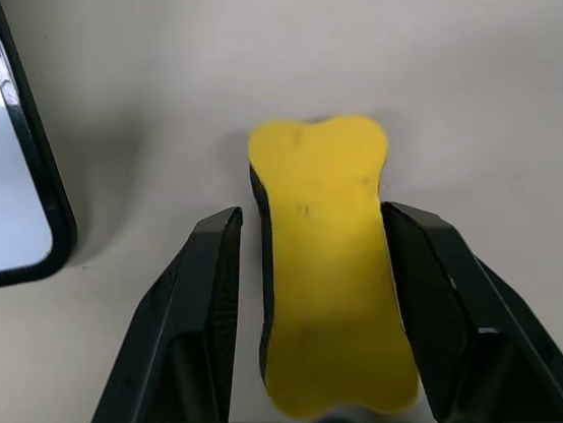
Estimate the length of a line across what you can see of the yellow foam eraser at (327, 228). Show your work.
Real size ≈ 6.3 cm
Opposite edges: (320, 122), (341, 403)
Size in pixels = √((341 - 320)² + (403 - 122)²) = 282 px
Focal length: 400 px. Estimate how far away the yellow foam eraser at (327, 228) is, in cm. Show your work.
Depth = focal length × real size / size in pixels = 400 × 6.3 / 282 = 8.9 cm
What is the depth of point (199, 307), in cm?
6.5
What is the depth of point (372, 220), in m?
0.093
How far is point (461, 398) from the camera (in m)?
0.068
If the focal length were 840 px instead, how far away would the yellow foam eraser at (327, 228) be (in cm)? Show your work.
Depth = focal length × real size / size in pixels = 840 × 6.3 / 282 = 18.8 cm
